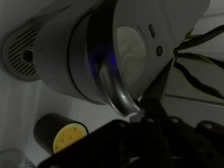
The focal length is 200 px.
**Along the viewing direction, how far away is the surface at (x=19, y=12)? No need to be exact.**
43 centimeters

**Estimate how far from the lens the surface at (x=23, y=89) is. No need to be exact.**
45 centimeters

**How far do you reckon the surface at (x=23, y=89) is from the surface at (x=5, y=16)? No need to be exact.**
15 centimeters

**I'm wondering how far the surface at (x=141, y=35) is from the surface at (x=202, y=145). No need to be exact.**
15 centimeters

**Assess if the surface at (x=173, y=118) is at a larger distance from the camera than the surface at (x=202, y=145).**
Yep

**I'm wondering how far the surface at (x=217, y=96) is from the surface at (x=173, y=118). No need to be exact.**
46 centimeters

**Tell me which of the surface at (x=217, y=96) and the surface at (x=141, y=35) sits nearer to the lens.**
The surface at (x=141, y=35)

